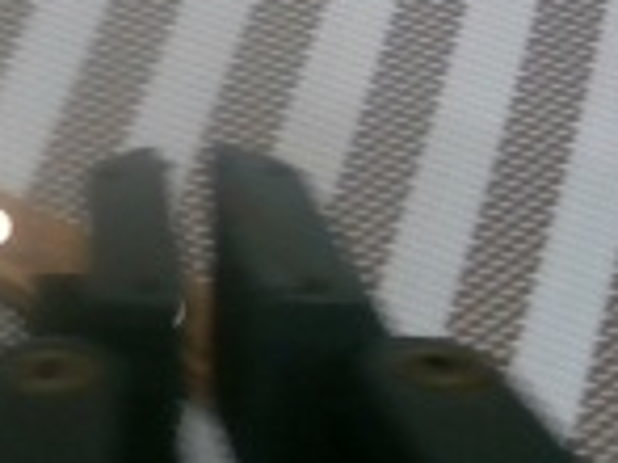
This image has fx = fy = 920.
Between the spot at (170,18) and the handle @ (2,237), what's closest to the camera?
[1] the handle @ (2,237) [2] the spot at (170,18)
[1]
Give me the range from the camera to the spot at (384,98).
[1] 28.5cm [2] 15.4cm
[2]
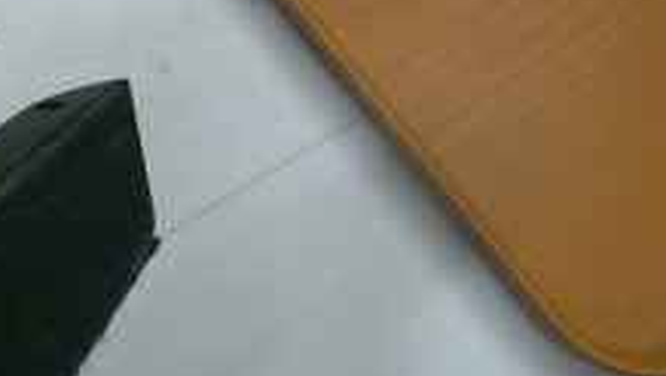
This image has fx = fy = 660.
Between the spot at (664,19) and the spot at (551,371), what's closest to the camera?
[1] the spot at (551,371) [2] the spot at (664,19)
[1]
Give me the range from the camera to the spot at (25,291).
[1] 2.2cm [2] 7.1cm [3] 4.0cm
[2]
